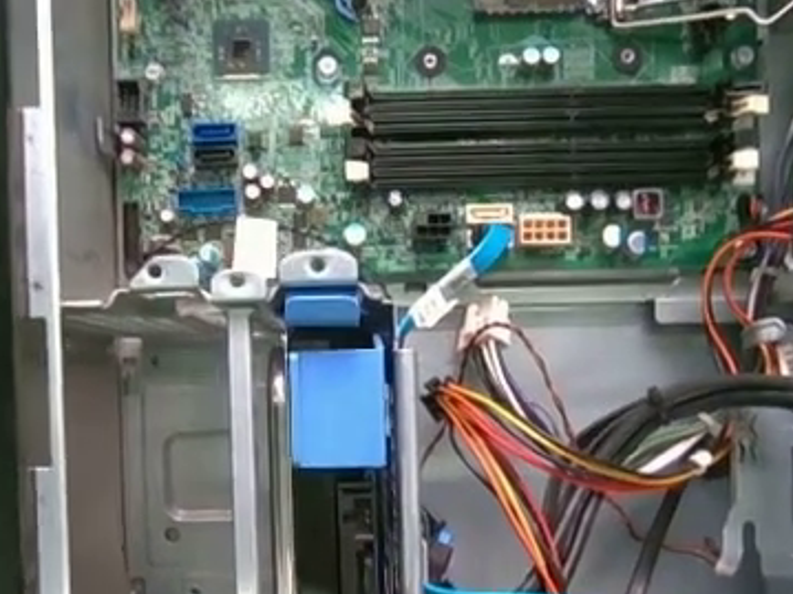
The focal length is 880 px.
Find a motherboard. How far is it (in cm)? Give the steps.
Pixel: (372, 54)
Edge pixels: (118, 68), (758, 68)
Apparent size = 758 - 118 = 640 px
Real size ≈ 24.7 cm
Depth = focal length * real size / apparent size = 880 * 24.7 / 640 = 34.0 cm
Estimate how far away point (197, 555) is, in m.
0.356
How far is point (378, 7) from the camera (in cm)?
33.6
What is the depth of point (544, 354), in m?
0.348
